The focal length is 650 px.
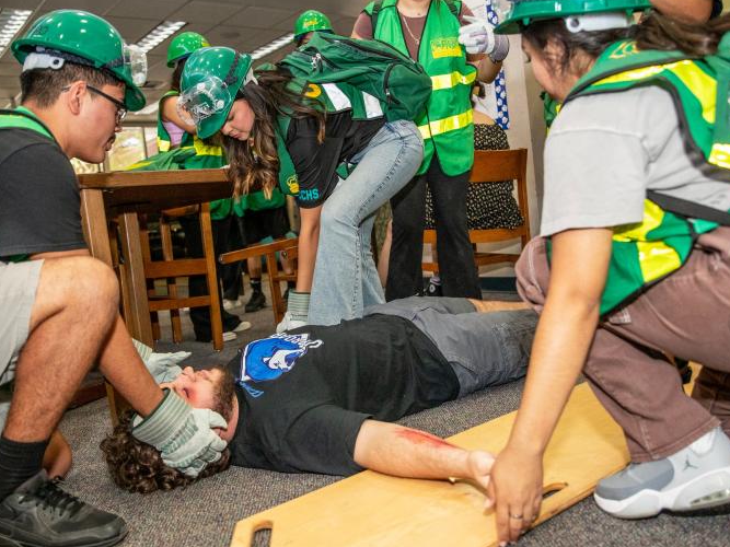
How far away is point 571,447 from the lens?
146 cm

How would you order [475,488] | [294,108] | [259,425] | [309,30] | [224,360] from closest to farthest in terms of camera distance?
[475,488] → [259,425] → [294,108] → [224,360] → [309,30]

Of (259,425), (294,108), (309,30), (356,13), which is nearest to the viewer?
(259,425)

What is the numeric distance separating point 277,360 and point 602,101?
1051 mm

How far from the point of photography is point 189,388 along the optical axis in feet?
5.34

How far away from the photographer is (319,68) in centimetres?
217

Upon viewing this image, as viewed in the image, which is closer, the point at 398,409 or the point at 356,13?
the point at 398,409

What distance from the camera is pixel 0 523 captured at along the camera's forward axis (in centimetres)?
130

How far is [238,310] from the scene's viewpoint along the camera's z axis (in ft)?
16.5

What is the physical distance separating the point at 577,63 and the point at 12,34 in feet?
24.8

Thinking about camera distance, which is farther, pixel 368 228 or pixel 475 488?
pixel 368 228

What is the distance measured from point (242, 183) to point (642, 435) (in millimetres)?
1477

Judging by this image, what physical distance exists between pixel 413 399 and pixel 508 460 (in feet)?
2.96

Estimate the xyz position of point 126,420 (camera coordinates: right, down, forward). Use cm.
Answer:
(-59, 36, 159)

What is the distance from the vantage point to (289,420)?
1.53 meters

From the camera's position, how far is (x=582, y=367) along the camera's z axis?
1097 millimetres

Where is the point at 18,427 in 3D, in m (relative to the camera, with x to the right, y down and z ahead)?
(-0.70, 0.31, 1.29)

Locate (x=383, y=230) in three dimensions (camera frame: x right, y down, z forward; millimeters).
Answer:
(87, -208, 3127)

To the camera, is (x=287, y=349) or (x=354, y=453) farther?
(x=287, y=349)

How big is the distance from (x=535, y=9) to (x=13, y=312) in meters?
1.11

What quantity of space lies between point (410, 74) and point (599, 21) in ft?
3.93

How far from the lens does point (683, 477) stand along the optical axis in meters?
1.14

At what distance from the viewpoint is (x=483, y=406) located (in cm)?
196
